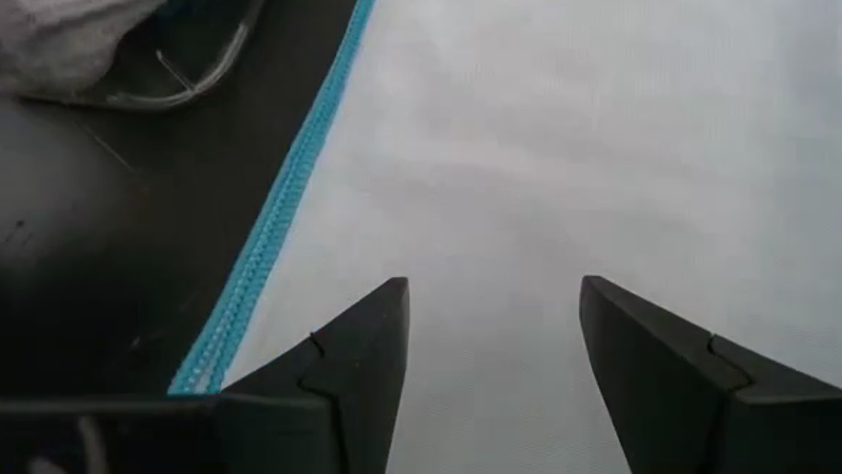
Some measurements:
Q: What planar nudge makes the fingers point straight at the cloth at pixel [609, 114]? Give it in centimetres. Round it. Reply in plain English.
A: The lateral and vertical move bringing the gripper in line with the cloth at pixel [609, 114] is 4 centimetres to the right and 4 centimetres up.
